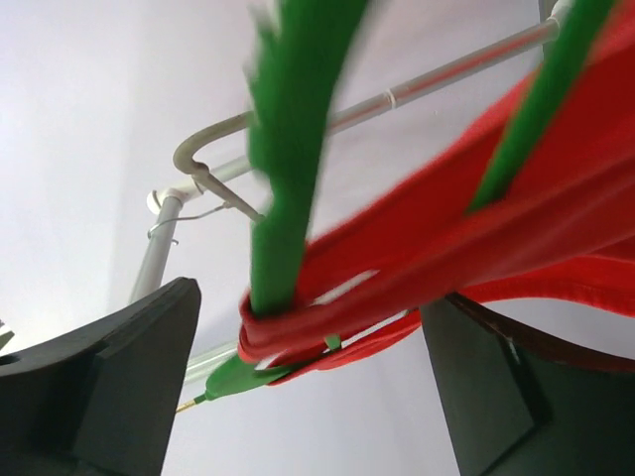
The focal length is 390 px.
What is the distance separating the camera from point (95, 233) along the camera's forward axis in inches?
22.98

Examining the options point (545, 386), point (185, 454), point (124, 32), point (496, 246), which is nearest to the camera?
point (545, 386)

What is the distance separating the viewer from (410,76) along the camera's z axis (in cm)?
55.4

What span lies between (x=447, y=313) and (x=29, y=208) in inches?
24.79

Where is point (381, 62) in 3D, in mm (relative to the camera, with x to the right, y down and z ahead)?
(88, -247, 540)

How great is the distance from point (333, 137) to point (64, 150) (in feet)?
1.220

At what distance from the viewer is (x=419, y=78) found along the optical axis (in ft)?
1.478

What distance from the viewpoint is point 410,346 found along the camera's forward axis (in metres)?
0.571

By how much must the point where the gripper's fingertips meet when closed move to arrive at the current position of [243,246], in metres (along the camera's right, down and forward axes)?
(-0.118, -0.008, 0.482)

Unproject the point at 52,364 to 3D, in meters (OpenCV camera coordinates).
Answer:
(-0.047, 0.022, 0.068)

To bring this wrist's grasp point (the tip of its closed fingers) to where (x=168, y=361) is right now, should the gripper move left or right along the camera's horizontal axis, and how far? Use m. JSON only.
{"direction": "left", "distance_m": 0.042}

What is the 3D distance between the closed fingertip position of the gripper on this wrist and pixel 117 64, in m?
0.482

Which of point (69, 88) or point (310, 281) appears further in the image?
point (69, 88)

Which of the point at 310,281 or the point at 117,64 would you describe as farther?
the point at 117,64

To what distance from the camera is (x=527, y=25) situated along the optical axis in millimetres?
539

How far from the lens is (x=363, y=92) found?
0.555 m

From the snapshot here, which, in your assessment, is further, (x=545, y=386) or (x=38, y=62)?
(x=38, y=62)

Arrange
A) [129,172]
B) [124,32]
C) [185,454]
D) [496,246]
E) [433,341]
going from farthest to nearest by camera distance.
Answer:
1. [185,454]
2. [129,172]
3. [124,32]
4. [433,341]
5. [496,246]

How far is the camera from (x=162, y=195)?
450 mm

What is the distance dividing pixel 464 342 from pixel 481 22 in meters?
0.568

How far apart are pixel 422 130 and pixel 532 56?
185mm

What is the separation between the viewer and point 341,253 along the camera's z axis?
0.114 meters

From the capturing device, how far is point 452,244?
0.111 m

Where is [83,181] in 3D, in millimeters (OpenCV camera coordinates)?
(-331, -82, 546)

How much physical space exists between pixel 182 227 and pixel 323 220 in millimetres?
224

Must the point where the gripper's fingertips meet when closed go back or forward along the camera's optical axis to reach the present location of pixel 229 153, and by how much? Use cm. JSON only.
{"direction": "forward", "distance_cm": 40.8}

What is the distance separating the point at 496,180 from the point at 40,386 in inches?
4.47
